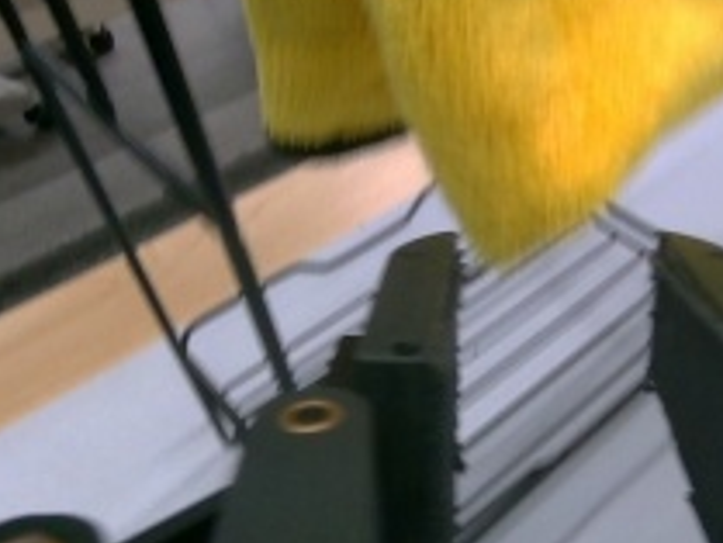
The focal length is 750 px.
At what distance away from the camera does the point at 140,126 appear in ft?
5.48

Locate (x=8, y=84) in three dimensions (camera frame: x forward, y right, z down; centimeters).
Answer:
(166.3, -71.5, -38.7)

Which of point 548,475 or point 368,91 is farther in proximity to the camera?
point 548,475

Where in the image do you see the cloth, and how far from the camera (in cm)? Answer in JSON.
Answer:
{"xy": [558, 8], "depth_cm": 11.7}

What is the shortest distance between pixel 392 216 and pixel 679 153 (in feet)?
0.62

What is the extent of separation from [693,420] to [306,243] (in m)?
0.37

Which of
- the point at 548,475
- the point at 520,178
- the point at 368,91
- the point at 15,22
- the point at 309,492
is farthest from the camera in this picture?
the point at 548,475

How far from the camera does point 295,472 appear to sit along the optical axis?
0.07 metres

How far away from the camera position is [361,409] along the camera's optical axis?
73mm

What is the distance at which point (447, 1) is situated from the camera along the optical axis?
0.350 ft

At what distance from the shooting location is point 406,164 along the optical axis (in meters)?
0.49

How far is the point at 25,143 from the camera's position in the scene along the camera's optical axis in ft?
5.55

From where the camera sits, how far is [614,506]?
11.45 inches

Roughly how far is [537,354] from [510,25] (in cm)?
26.0

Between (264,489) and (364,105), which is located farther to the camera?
(364,105)

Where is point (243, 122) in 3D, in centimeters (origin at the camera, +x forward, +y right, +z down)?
(166.9, -24.5, -32.2)

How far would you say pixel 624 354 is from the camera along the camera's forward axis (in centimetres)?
34.4

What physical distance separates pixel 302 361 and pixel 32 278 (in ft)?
3.81
